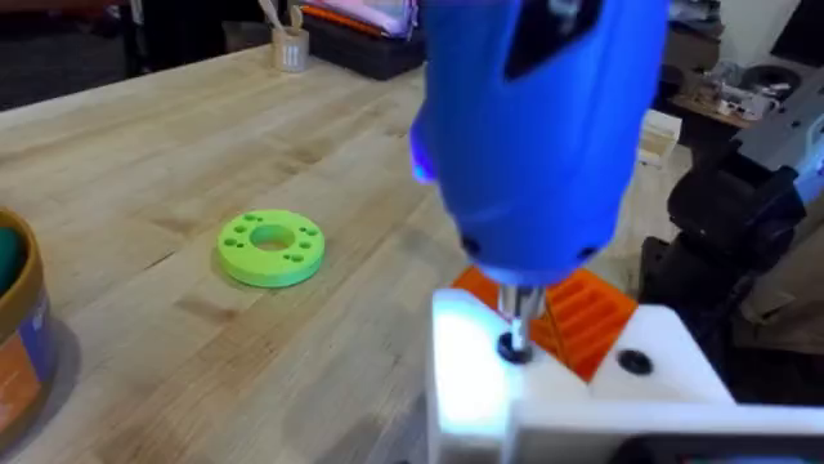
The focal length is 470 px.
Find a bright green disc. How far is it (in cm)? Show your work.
Pixel: (271, 240)
Edge pixels: (218, 248), (323, 248)
Size in the image = 323 − 218 = 105 px
Physical size ≈ 8.7 cm
Distance = focal length × physical size ÷ size in the image = 470 × 8.7 ÷ 105 = 38.9 cm
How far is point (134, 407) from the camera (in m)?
0.292
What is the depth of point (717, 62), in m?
1.718
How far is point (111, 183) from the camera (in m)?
0.465
